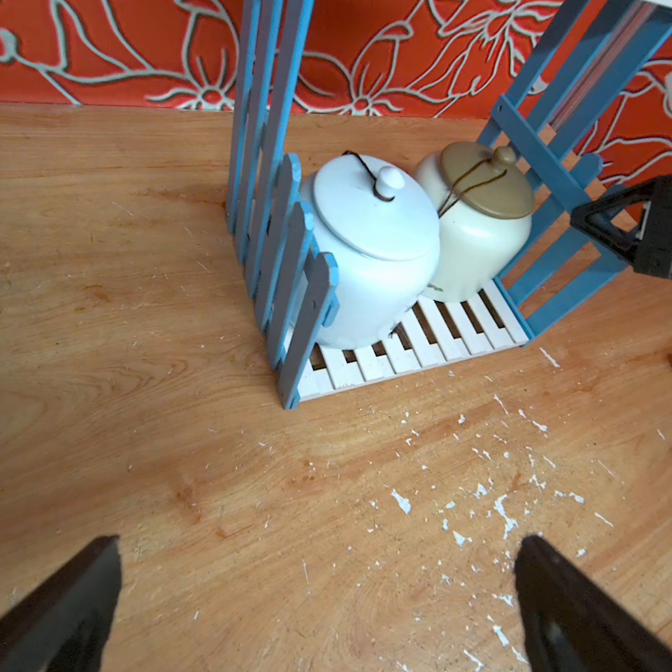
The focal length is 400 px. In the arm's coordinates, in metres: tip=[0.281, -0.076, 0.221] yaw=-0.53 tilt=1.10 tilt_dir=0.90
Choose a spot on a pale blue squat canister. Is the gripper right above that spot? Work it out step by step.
Pale blue squat canister: at (373, 242)
Going straight down, the gripper lands at: (229, 598)
Gap right in the picture ≈ 0.060 m
Gap up in the picture ≈ 0.184 m
Picture right, in the arm's axes = (cos(yaw), sin(yaw)) = (cos(-0.53), sin(-0.53)) = (0.863, -0.506)
Picture up, in the arm's axes = (-sin(yaw), cos(yaw)) = (0.506, 0.863)
Move = gap right × picture right + gap up × picture up = 0.060 × (0.863, -0.506) + 0.184 × (0.506, 0.863) = (0.145, 0.128) m
Target = tip + move = (0.281, -0.076) + (0.145, 0.128) = (0.426, 0.052) m
Distance to move = √(0.145² + 0.128²) = 0.193 m
Lined up (within 0.02 m)? 0.193 ≥ 0.02, so no
